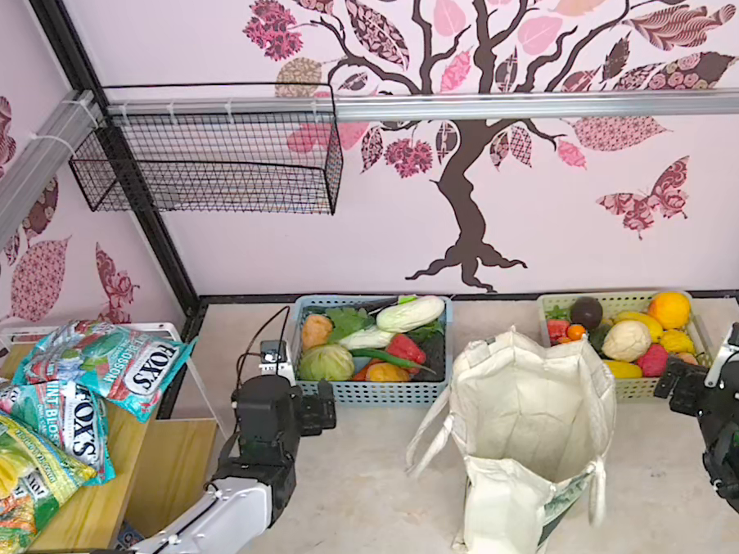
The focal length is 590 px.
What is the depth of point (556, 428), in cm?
102.7
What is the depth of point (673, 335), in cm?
109.5
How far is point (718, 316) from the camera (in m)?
1.211
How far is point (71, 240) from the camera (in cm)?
88.5
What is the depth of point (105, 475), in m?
0.591
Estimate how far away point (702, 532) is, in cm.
92.3
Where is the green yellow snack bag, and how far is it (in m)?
(3, 475), 0.550 m
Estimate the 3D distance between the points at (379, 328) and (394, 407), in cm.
14.8
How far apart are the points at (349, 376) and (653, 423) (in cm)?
53.7
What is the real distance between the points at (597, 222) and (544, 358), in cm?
42.2
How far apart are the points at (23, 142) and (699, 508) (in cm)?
110.8
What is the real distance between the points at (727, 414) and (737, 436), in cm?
2.8
